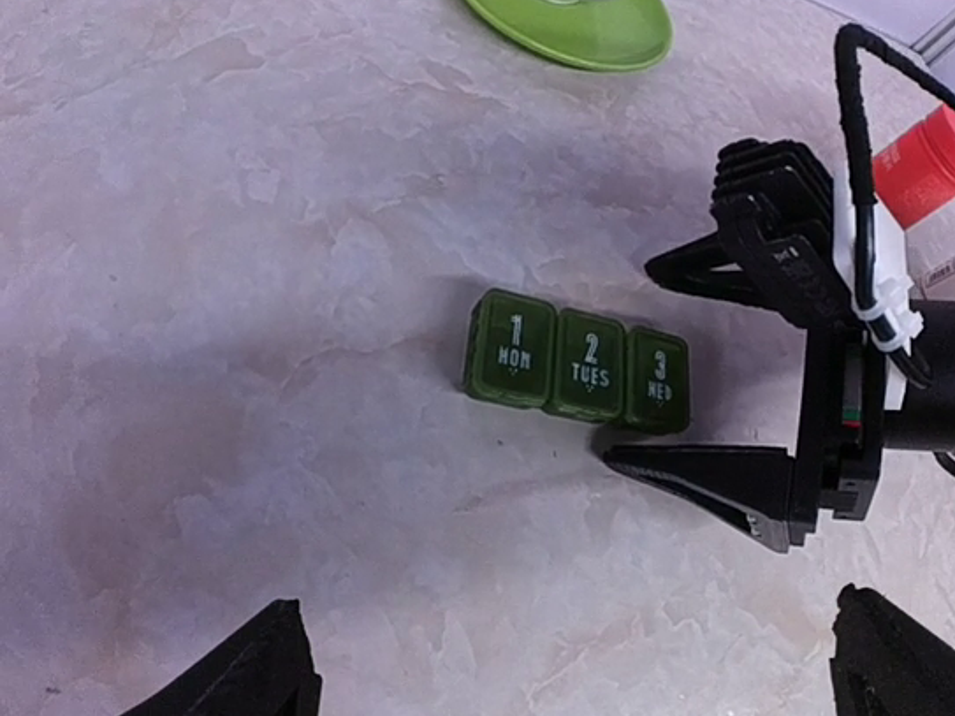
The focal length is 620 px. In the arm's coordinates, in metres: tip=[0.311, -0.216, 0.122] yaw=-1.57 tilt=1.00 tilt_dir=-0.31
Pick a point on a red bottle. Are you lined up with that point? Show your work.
Red bottle: pixel (940, 157)
Going straight down, the gripper lands at: (421, 626)
Offset right in the picture ≈ 0.256 m
Offset up in the picture ≈ 0.233 m
Picture right, in the arm's axes = (cos(yaw), sin(yaw)) = (cos(-1.57), sin(-1.57)) = (0.001, -1.000)
Picture up, in the arm's axes = (-sin(yaw), cos(yaw)) = (1.000, 0.001)
Move = offset right · picture right + offset up · picture up = 0.256 · (0.001, -1.000) + 0.233 · (1.000, 0.001) = (0.233, -0.256) m
Goal = tip + move = (0.311, -0.216) + (0.233, -0.256) = (0.544, -0.472) m
Distance to move = √(0.233² + (-0.256)²) = 0.346 m
Lined up (within 0.02 m)? 0.346 ≥ 0.02, so no
